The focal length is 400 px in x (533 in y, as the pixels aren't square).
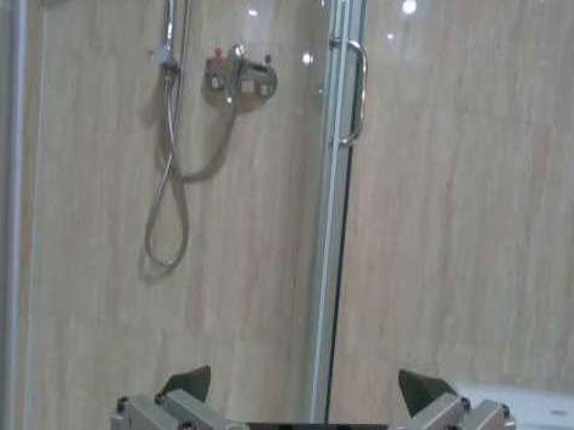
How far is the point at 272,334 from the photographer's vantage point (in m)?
1.22

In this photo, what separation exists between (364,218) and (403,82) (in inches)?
13.28

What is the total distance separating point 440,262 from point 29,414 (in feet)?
4.30

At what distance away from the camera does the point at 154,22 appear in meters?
1.22

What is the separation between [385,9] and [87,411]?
129.6 centimetres

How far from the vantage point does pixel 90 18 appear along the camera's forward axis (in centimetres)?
120.9

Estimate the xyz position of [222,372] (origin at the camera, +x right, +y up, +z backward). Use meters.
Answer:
(-0.196, -0.362, -1.208)

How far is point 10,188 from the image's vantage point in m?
0.50

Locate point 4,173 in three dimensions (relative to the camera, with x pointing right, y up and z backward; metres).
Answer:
(-0.358, 0.039, -0.508)

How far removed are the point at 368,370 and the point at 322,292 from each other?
0.52m

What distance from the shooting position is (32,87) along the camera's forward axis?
114.6 centimetres

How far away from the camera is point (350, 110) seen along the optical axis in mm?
825

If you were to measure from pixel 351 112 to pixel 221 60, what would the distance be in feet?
1.68

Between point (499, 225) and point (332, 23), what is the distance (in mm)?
783

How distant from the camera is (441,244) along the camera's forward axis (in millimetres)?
1254

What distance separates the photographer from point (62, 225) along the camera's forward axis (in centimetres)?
119.4

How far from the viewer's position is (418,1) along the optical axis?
1.26 m

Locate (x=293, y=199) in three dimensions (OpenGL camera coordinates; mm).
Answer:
(21, 35, -1231)
